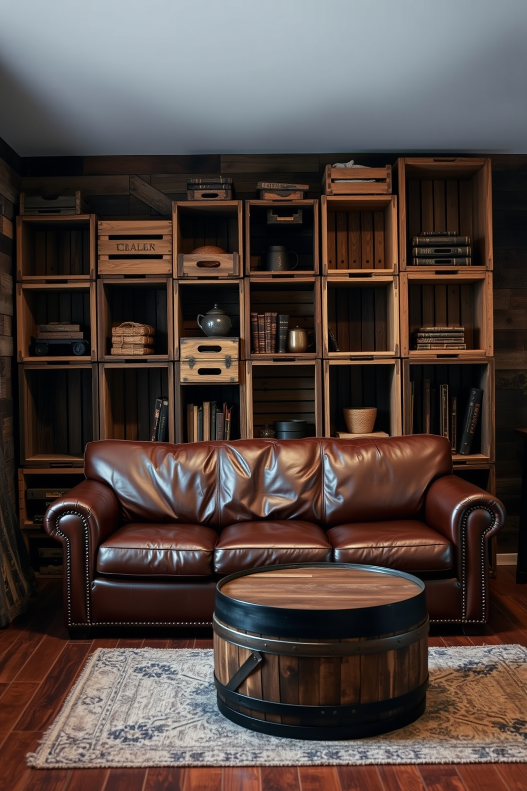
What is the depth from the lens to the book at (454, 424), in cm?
468.4
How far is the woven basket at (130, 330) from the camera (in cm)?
457.4
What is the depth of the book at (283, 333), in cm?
460.9
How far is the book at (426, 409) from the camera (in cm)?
467.6
